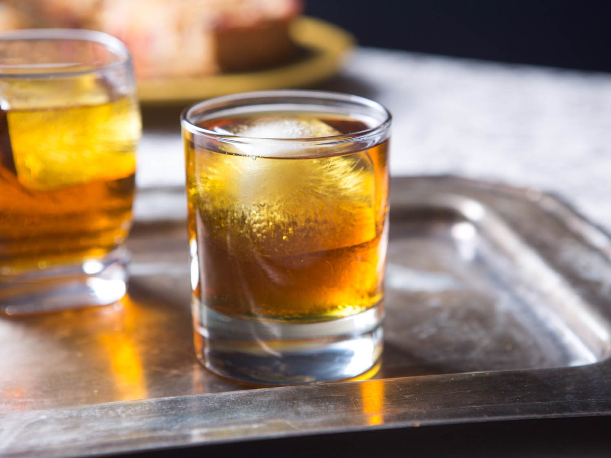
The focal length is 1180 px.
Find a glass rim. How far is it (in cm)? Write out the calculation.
Location: (284, 95)
Opposite edges: (180, 117), (391, 117)
Apparent size = 391 - 180 = 211 px
Real size ~ 7.5 cm
Distance = focal length * real size / apparent size = 1180 * 7.5 / 211 = 41.9 cm
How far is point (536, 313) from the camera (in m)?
0.482
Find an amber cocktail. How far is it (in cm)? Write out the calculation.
Location: (288, 233)
Opposite edges: (285, 91), (290, 382)
Apparent size = sqrt((290 - 285)**2 + (382 - 91)**2) = 291 px
Real size ~ 10.1 cm
Distance = focal length * real size / apparent size = 1180 * 10.1 / 291 = 41.0 cm
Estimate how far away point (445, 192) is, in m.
0.585
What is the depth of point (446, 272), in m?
0.524
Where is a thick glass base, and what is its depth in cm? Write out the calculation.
Location: (288, 347)
Opposite edges: (196, 345), (381, 347)
Apparent size = sqrt((381 - 196)**2 + (347 - 345)**2) = 185 px
Real size ~ 6.6 cm
Distance = focal length * real size / apparent size = 1180 * 6.6 / 185 = 42.1 cm
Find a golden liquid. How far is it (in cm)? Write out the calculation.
Location: (288, 230)
Opposite edges: (191, 232), (383, 226)
Apparent size = sqrt((383 - 191)**2 + (232 - 226)**2) = 192 px
Real size ~ 6.6 cm
Distance = focal length * real size / apparent size = 1180 * 6.6 / 192 = 40.6 cm
